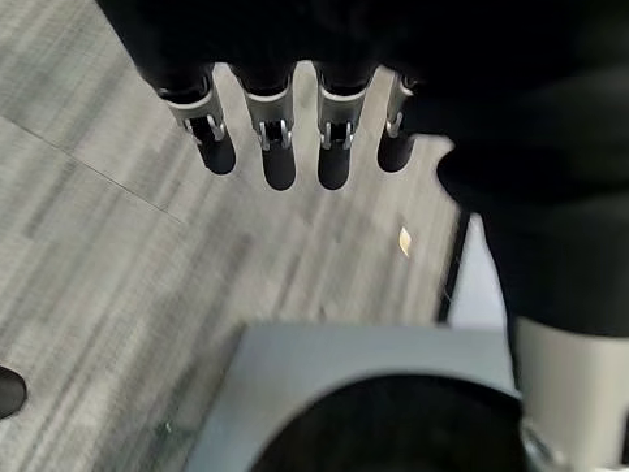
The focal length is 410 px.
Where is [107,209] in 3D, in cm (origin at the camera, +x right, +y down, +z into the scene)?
(-29.0, -3.7, 57.2)

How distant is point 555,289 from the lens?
67 mm

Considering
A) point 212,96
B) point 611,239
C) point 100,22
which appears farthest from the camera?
point 100,22

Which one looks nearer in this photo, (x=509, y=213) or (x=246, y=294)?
(x=509, y=213)

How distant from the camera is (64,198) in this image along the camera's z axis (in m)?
0.542

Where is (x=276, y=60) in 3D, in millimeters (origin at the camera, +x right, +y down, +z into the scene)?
(-7, -34, 80)

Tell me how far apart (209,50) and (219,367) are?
0.623 m

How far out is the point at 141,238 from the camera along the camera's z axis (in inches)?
23.37

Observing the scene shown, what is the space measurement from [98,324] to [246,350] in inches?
8.17

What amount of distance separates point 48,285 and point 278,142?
489 mm

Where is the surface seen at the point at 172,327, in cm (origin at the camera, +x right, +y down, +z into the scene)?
(-21.2, 13.6, 60.2)

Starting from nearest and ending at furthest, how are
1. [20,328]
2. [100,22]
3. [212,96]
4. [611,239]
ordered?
[611,239] < [212,96] < [20,328] < [100,22]

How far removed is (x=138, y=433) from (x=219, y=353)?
152mm

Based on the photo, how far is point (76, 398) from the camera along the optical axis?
519 mm

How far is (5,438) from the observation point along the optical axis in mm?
470

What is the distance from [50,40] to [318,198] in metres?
0.489

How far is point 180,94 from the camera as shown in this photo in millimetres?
113

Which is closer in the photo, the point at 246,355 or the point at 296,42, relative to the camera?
the point at 296,42

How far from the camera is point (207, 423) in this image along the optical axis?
56.7 centimetres

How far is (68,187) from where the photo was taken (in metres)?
0.547

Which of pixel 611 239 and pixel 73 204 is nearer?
pixel 611 239

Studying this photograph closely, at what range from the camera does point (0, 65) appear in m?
0.525

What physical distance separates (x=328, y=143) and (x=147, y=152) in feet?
1.741
